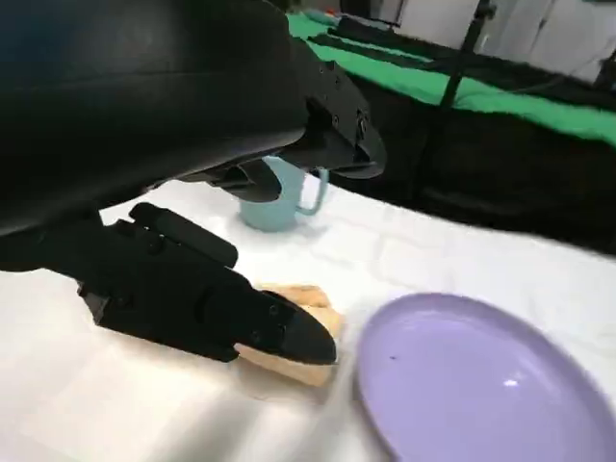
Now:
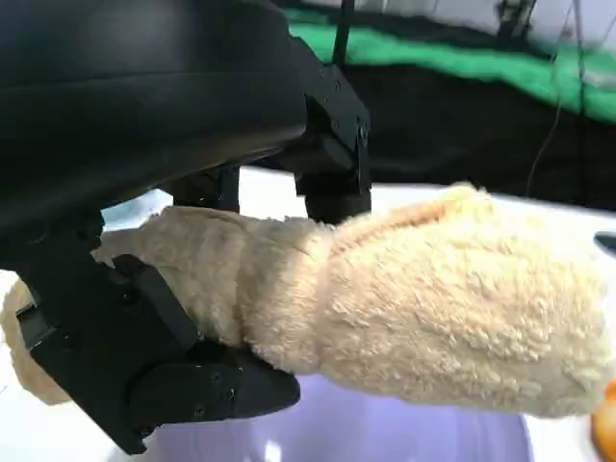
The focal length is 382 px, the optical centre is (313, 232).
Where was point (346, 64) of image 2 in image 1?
[451, 107]
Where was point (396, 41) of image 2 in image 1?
[500, 91]
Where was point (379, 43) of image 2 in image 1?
[485, 92]
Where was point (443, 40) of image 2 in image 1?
[544, 93]
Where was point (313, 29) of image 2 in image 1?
[422, 70]
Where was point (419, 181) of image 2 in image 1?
[502, 221]
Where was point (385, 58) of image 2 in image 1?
[489, 106]
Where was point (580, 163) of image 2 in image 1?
out of view
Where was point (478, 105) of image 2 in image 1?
[574, 160]
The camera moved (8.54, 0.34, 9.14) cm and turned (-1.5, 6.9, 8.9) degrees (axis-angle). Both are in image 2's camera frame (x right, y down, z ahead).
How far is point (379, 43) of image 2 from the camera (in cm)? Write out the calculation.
Match in image 1: (485, 92)
Lens distortion: small
With the camera's turn undone = (485, 92) rotated by (1.5, -6.9, -8.9) degrees = (411, 66)
Disparity in x = 411 - 379 = 32 px
Pixels from centre = 411 - 313 = 98 px
Depth = (focal length × move right - pixels from centre × move ahead) / disparity = (382 × 8.54 - 98 × 9.14) / 32 = (3262.28 - 895.72) / 32 = 2366.56 / 32 = 74.0 cm
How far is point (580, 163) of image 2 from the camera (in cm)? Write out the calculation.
Match in image 1: out of view, so can't triangulate
Depth ≈ 67.5 cm
